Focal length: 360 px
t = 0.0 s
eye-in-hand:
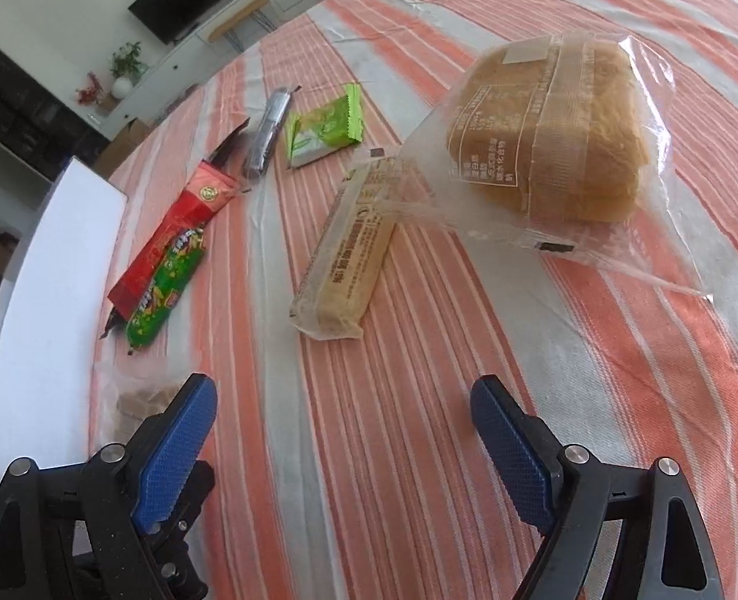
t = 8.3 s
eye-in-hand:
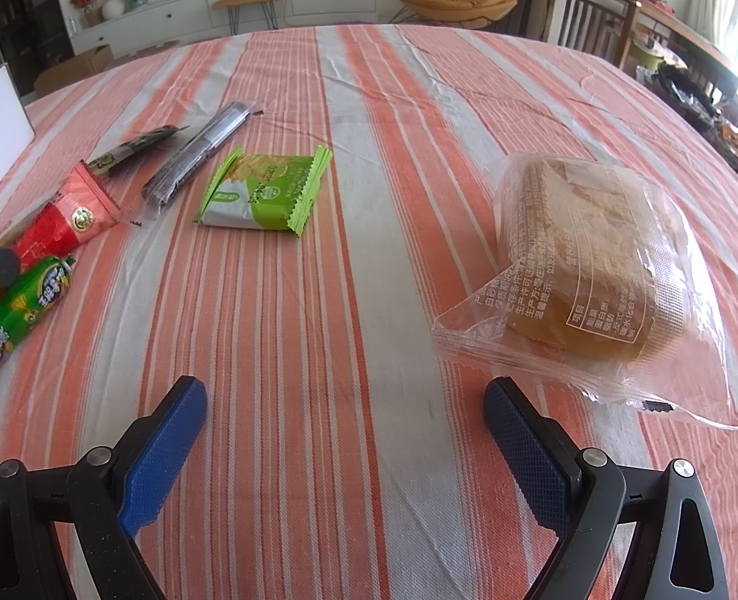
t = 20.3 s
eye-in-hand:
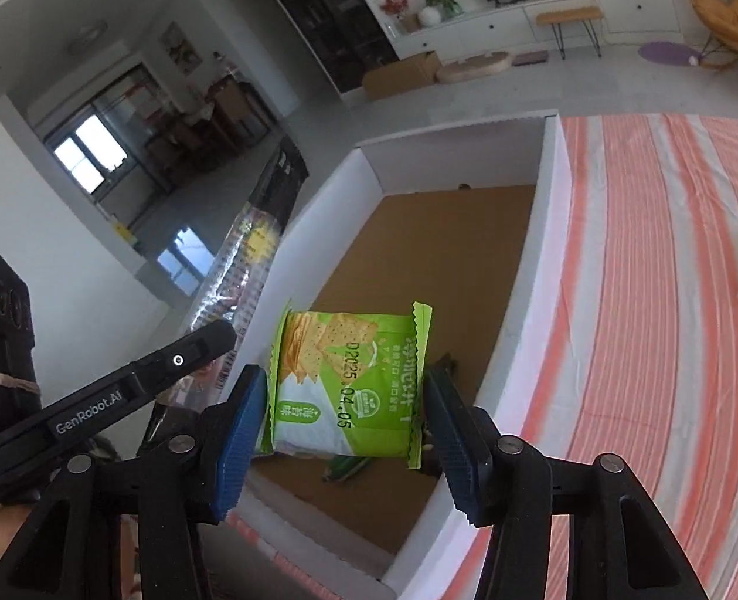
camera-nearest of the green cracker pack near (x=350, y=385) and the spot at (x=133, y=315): the green cracker pack near (x=350, y=385)
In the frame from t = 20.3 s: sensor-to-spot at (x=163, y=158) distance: 167.6 in
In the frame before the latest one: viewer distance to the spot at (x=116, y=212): 6.4 in
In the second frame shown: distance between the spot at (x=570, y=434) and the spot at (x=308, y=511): 3.7 in
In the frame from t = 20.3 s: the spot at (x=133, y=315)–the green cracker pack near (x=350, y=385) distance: 83.9 in
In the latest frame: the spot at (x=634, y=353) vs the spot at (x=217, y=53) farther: the spot at (x=217, y=53)
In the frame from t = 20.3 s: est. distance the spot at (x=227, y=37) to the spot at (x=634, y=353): 185.5 in
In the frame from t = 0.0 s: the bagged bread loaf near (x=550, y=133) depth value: 3.4 in
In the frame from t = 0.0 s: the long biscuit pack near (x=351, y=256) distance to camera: 6.0 in
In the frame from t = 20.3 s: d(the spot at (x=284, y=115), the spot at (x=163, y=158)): 75.0 in
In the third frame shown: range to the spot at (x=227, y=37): 126.2 in
